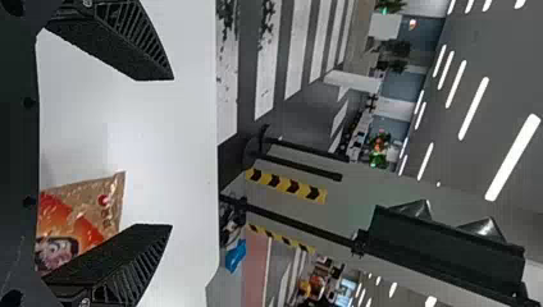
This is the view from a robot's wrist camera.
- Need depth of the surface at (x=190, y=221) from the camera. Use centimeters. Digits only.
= 59.6
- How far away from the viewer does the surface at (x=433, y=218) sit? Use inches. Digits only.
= 89.9
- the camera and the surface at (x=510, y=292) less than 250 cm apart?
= Yes
